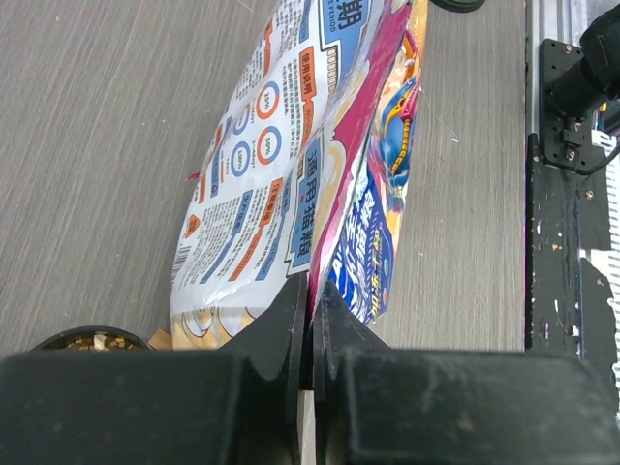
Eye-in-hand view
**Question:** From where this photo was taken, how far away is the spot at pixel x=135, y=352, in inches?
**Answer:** 1.4 inches, roughly.

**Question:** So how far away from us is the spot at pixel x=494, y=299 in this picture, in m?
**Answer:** 0.464 meters.

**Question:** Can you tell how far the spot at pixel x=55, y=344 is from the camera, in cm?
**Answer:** I'd say 33.9 centimeters.

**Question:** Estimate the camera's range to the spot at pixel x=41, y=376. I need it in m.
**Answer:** It's roughly 0.033 meters from the lens.

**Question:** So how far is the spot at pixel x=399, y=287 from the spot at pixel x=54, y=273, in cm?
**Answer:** I'd say 34.3 centimeters.

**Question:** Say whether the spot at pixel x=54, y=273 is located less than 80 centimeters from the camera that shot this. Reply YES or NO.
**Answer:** YES

